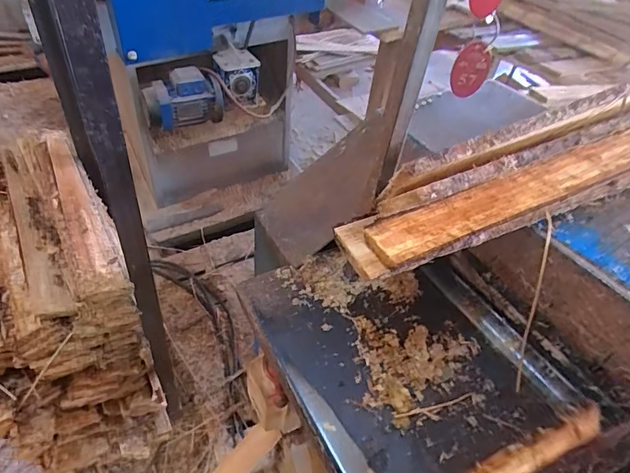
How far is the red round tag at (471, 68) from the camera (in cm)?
36.8
